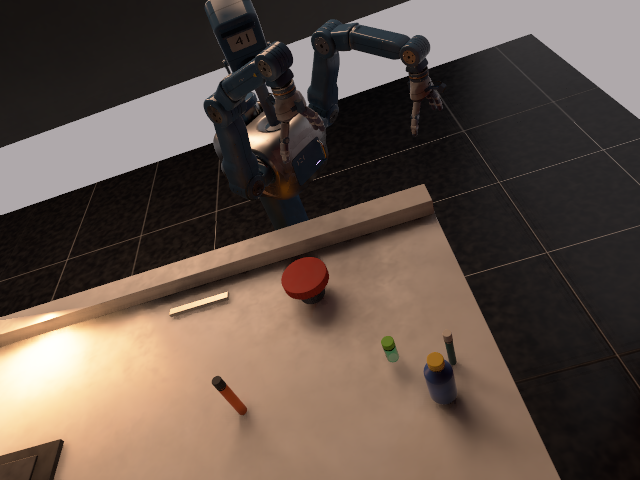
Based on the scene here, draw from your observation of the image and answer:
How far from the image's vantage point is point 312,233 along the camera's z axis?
1.37 m

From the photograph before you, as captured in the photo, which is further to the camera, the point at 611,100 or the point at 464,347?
the point at 611,100

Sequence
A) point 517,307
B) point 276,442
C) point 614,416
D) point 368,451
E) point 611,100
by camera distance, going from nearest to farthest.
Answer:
point 368,451 → point 276,442 → point 614,416 → point 517,307 → point 611,100

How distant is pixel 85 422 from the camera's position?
1.21m

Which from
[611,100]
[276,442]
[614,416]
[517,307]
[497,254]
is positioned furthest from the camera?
[611,100]

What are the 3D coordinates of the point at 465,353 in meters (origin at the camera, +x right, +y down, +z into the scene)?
(0.312, 0.243, 1.033)

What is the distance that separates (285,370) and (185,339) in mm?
328

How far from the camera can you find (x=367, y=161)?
3335 mm

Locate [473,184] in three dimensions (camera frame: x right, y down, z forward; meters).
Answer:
(0.911, -0.329, 2.862)

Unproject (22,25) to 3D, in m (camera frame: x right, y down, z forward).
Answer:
(-2.981, -2.149, 4.831)

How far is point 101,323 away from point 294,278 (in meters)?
0.65

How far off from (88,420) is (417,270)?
90.9cm

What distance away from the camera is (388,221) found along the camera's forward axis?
4.446ft

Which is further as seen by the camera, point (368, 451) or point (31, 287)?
point (31, 287)

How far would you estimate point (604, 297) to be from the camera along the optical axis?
2.12 metres

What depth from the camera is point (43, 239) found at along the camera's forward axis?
3.90 metres

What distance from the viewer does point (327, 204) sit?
3.14 meters

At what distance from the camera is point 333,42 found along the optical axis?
154.8 centimetres

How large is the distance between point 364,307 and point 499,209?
174.0 cm

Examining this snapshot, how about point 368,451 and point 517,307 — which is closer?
point 368,451

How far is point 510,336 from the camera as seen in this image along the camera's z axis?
6.950 ft

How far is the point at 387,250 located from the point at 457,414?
48.7cm

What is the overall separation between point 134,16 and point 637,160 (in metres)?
4.65
